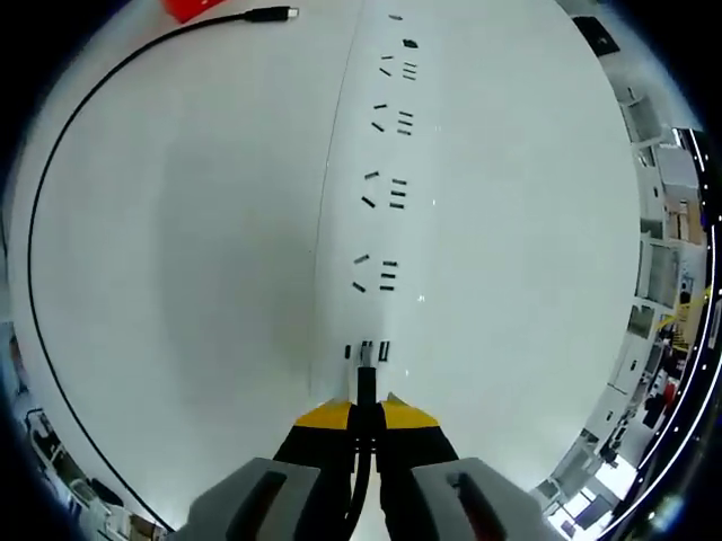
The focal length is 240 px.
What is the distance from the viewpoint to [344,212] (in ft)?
0.35

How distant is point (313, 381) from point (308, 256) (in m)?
0.07

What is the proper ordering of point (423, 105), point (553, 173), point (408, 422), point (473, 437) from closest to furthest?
1. point (408, 422)
2. point (423, 105)
3. point (553, 173)
4. point (473, 437)

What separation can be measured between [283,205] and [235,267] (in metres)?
0.04

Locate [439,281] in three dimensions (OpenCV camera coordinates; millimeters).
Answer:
(41, -2, 126)

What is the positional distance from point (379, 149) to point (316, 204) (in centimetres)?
4.2

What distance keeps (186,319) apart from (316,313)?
7.2 cm

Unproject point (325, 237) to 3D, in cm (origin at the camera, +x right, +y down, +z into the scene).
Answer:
(-1.8, -2.2, 10.8)

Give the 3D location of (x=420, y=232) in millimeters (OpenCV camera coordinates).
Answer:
(29, -27, 118)

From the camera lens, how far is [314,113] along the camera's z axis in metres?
0.09

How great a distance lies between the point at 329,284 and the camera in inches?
4.47

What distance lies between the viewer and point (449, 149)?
11.2 cm

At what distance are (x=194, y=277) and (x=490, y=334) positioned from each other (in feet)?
0.59

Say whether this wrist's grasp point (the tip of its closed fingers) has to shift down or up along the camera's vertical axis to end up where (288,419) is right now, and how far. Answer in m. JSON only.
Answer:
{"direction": "down", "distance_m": 0.028}

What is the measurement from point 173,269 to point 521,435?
1.185ft

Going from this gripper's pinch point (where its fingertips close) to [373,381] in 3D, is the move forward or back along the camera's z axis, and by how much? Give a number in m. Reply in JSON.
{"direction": "back", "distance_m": 0.020}

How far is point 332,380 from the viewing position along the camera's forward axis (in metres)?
0.12

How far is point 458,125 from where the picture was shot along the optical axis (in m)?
0.11

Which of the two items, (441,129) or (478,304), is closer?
(441,129)

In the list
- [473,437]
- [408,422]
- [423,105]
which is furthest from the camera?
[473,437]

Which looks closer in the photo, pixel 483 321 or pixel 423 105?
pixel 423 105

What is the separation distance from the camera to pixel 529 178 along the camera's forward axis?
128 millimetres

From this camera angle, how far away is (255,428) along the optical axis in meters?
0.12

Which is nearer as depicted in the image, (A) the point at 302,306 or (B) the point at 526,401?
(A) the point at 302,306

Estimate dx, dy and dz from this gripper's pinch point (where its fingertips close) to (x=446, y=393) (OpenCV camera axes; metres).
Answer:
(0.046, 0.020, 0.018)

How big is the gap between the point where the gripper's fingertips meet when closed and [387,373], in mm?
6

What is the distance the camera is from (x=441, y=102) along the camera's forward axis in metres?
0.10
